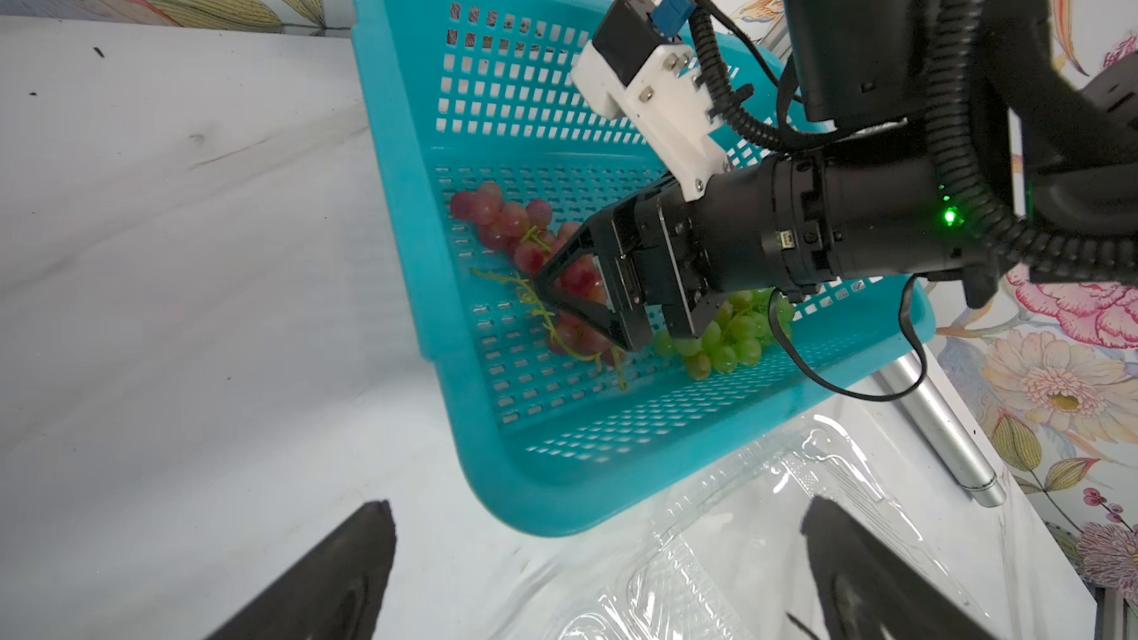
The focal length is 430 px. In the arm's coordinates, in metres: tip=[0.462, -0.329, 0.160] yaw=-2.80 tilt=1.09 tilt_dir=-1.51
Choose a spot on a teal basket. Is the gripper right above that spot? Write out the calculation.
Teal basket: at (470, 38)
Going straight down, the gripper lands at: (537, 537)
Error right in the picture ≈ -0.051 m
Error up in the picture ≈ 0.238 m
Picture right, in the arm's axes = (cos(yaw), sin(yaw)) = (cos(-2.80), sin(-2.80)) = (-0.942, -0.335)
Picture up, in the arm's axes = (-sin(yaw), cos(yaw)) = (0.335, -0.942)
Move = error right · picture right + error up · picture up = -0.051 · (-0.942, -0.335) + 0.238 · (0.335, -0.942) = (0.128, -0.207) m
Goal = tip + move = (0.462, -0.329) + (0.128, -0.207) = (0.590, -0.536) m
Length of the move = √(0.128² + (-0.207)²) = 0.243 m
Lined up (within 0.02 m)? 0.243 ≥ 0.02, so no
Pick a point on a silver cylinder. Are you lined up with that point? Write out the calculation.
Silver cylinder: at (925, 407)
Going straight down, the gripper lands at: (537, 537)
Error right in the picture ≈ 0.409 m
Error up in the picture ≈ 0.111 m
Picture right, in the arm's axes = (cos(yaw), sin(yaw)) = (cos(-2.80), sin(-2.80)) = (-0.942, -0.335)
Picture up, in the arm's axes = (-sin(yaw), cos(yaw)) = (0.335, -0.942)
Move = error right · picture right + error up · picture up = 0.409 · (-0.942, -0.335) + 0.111 · (0.335, -0.942) = (-0.348, -0.242) m
Goal = tip + move = (0.462, -0.329) + (-0.348, -0.242) = (0.114, -0.571) m
Length of the move = √((-0.348)² + (-0.242)²) = 0.424 m
Lined up (within 0.02 m)? 0.424 ≥ 0.02, so no
